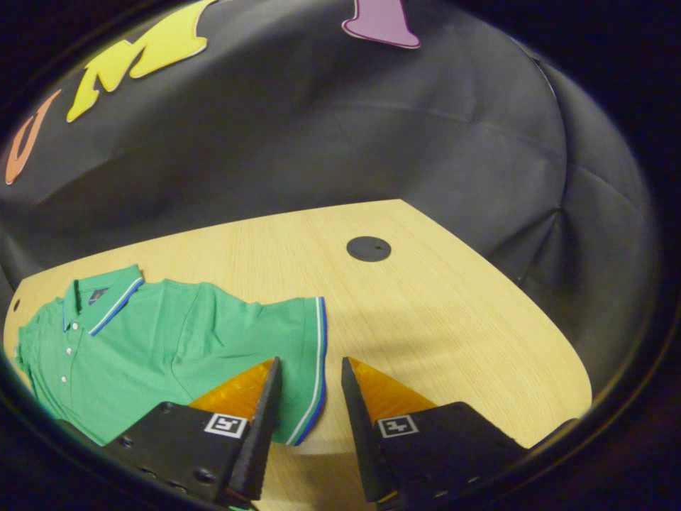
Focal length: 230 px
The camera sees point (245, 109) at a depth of 24 centimetres.
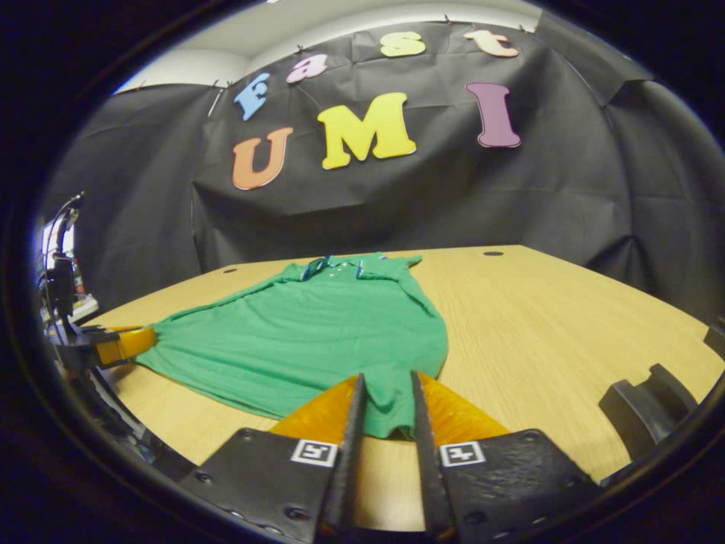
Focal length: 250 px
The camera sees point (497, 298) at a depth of 30 centimetres.
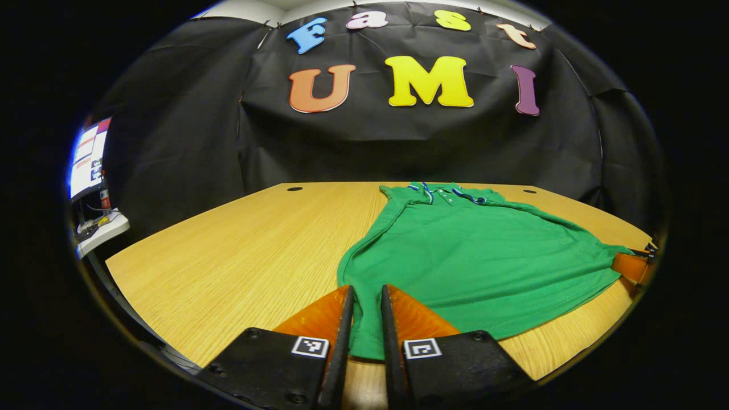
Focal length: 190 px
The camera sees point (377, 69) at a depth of 54 centimetres.
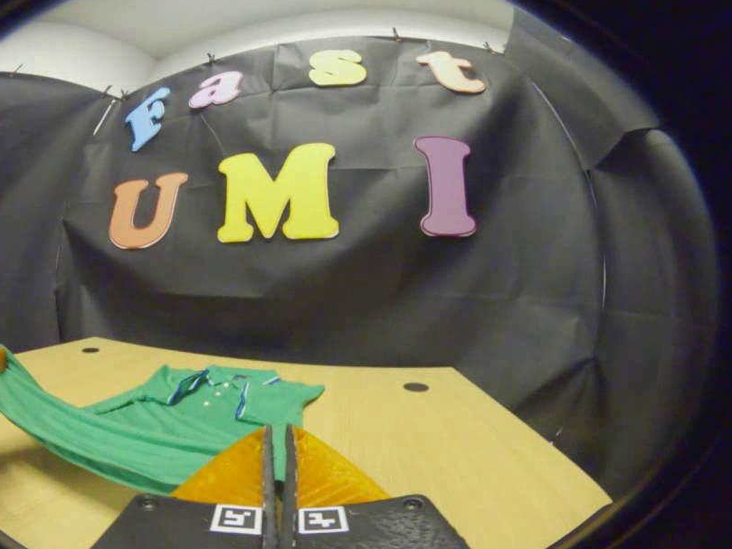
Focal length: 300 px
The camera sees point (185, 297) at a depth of 70 centimetres.
